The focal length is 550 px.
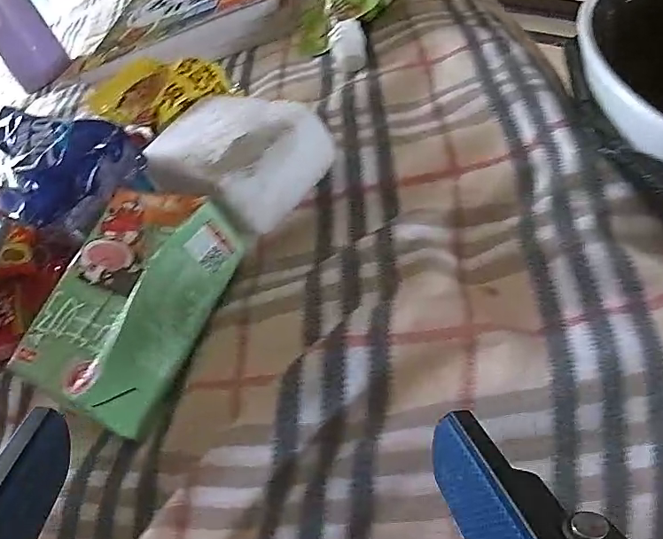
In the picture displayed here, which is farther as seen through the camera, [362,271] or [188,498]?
[362,271]

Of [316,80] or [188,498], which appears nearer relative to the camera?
[188,498]

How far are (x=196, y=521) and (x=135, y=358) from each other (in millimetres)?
56

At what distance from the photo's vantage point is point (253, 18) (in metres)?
0.328

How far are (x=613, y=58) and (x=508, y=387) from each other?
153 millimetres

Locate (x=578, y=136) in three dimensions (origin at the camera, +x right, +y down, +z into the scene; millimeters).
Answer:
(87, -45, 172)

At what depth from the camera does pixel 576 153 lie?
16.9 centimetres

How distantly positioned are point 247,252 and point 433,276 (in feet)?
0.248

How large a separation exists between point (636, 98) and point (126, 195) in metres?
0.187

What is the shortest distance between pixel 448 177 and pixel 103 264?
0.129m

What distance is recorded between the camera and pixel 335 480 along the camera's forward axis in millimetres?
136

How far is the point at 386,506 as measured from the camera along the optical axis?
5.00 inches

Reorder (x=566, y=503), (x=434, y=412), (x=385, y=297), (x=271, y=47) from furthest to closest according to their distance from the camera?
(x=271, y=47) > (x=385, y=297) > (x=434, y=412) > (x=566, y=503)

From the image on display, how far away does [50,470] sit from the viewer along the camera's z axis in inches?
3.60

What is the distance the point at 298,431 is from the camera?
149mm

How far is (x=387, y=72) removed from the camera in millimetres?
249

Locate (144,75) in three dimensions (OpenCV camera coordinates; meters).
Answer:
(-0.096, -0.103, 0.263)

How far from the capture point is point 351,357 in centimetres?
15.8

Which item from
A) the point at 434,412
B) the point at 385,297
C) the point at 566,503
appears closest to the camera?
the point at 566,503

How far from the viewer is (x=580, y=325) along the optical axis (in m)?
0.140

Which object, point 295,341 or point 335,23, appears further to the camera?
point 335,23

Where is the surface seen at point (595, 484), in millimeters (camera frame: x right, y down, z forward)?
(64, 49, 111)

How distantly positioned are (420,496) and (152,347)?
0.096m
